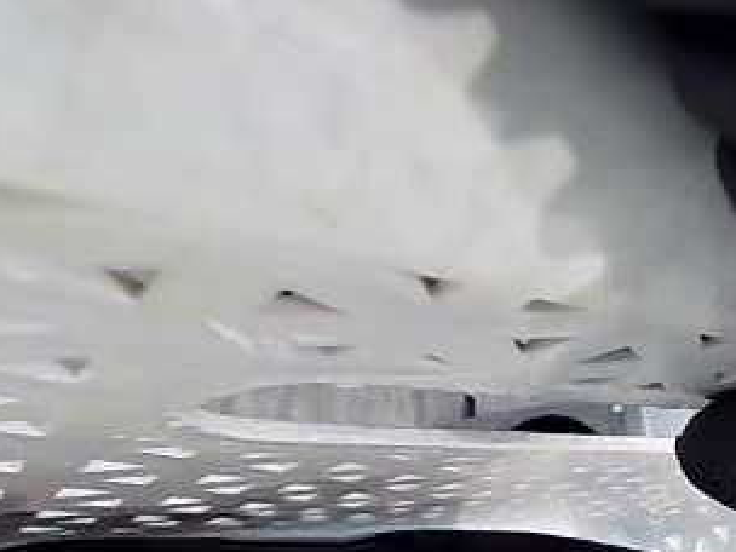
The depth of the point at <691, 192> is 6 centimetres.
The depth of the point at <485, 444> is 12 centimetres.
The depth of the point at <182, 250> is 5 centimetres.
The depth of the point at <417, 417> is 12 centimetres.
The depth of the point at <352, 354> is 7 centimetres.
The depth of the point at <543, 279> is 6 centimetres.
